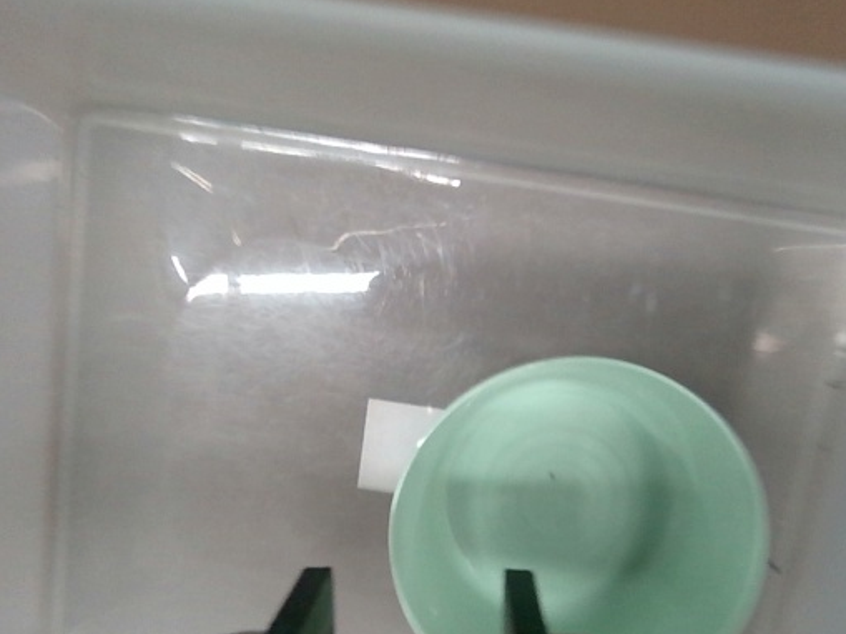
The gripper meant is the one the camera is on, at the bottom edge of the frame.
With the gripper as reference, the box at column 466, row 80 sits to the right.
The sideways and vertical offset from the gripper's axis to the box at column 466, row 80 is 1.3 cm right and 13.9 cm up.
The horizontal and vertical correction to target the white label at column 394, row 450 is 1.4 cm left and 3.0 cm up.
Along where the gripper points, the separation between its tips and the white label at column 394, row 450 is 9.0 cm.
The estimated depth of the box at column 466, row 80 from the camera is 16.1 cm.
